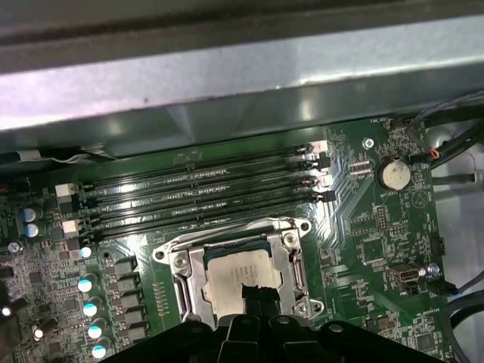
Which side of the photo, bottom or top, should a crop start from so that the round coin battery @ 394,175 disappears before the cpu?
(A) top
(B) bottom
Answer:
(A) top
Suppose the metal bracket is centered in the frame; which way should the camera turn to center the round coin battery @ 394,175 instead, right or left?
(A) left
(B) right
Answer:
(B) right
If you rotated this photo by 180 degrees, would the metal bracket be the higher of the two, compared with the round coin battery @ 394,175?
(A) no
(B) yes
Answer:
(B) yes
